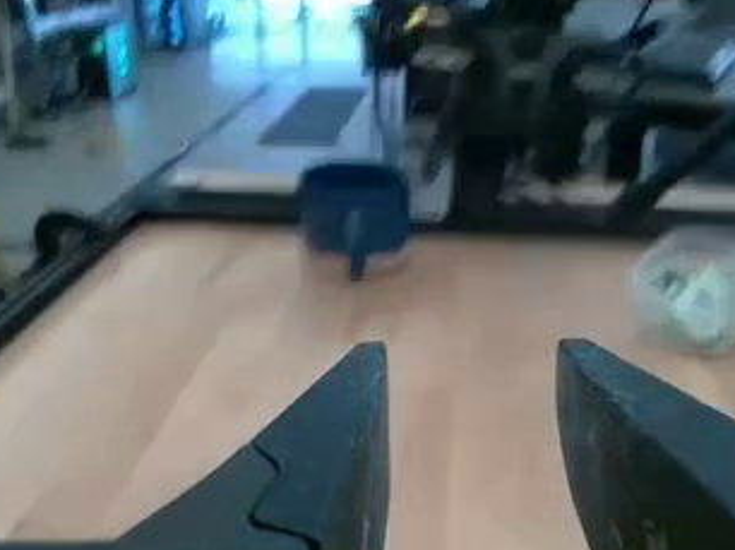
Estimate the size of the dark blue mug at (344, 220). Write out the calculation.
Actual size: about 9.8 cm
Opposite edges: (301, 220), (409, 220)
Apparent size = 409 - 301 = 108 px
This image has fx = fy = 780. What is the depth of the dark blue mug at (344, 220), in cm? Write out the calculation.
Depth = focal length * actual size / apparent size = 780 * 9.8 / 108 = 70.8 cm
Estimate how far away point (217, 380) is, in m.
0.559
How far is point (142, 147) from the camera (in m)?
4.041
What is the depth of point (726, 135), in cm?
75.8
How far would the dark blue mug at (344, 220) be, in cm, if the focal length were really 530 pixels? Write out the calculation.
Depth = focal length * actual size / apparent size = 530 * 9.8 / 108 = 48.1 cm
